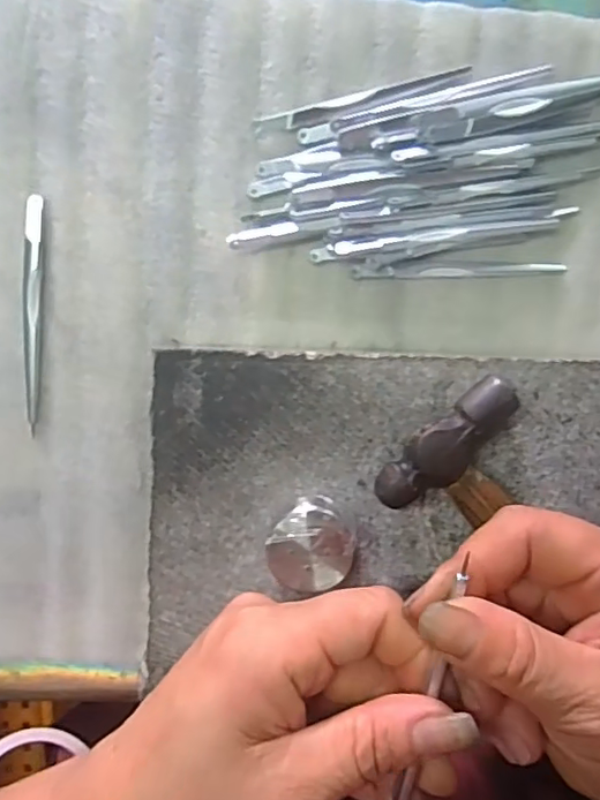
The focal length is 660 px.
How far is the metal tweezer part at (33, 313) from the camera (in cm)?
30.6
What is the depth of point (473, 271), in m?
0.31
